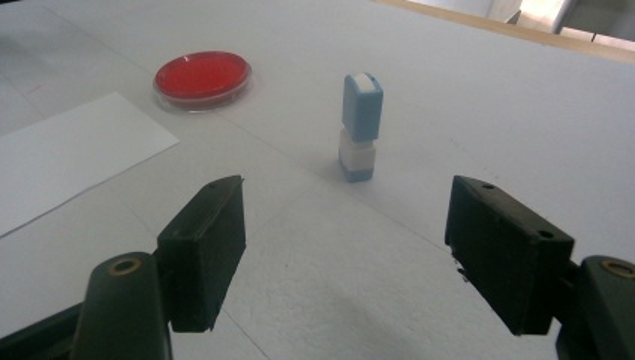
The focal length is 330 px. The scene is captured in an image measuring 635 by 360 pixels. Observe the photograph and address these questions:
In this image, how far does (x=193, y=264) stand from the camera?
0.068 meters

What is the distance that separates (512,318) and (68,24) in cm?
51.5

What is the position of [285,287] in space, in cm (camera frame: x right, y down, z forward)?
(-1.5, 5.0, 15.2)

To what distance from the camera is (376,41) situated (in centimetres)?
34.7

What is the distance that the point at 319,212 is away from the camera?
184 millimetres

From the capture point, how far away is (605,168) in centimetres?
20.9

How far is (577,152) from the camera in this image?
0.722 ft

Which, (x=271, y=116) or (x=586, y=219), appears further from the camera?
(x=271, y=116)

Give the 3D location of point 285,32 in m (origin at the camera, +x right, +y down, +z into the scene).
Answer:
(-0.036, -0.166, 0.367)

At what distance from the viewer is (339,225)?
0.177 meters

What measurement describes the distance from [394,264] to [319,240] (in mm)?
39

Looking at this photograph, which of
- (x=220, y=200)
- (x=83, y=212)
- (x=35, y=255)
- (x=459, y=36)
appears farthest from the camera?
(x=459, y=36)

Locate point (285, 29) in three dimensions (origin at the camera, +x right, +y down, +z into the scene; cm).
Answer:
(-3.6, -17.3, 37.4)

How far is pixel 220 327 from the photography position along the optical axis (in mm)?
140

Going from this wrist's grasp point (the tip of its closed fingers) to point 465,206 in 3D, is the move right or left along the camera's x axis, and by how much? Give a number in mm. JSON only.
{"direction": "right", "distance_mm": 32}

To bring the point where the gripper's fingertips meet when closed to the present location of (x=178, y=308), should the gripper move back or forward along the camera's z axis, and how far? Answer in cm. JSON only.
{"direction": "back", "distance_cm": 4.1}

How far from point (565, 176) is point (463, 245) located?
0.162 m

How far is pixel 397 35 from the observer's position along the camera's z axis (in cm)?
35.7

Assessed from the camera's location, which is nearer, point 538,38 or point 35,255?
point 35,255

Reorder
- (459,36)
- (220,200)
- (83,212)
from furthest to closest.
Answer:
(459,36)
(83,212)
(220,200)

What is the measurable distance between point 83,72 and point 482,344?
1.238 ft

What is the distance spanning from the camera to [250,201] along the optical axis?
19.0 centimetres

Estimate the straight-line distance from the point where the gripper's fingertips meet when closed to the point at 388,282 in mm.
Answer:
64

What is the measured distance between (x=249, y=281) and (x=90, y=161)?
148 mm

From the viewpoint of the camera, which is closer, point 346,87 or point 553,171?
point 346,87

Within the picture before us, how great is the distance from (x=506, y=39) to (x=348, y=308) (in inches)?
13.78

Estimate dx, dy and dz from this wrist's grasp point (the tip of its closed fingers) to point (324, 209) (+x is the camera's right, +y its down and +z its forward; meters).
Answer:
(-0.005, 0.010, 0.072)
